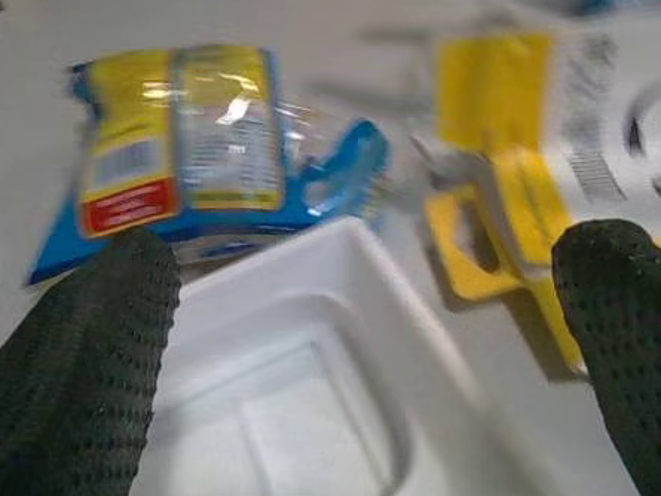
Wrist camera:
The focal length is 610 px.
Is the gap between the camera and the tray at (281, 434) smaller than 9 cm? Nope
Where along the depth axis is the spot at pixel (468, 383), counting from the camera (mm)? 140
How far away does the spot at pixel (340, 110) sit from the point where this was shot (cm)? 29.0
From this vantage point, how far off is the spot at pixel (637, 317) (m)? 0.079
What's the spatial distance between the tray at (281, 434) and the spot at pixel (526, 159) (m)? 0.116
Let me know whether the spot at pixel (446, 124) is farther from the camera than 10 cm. Yep
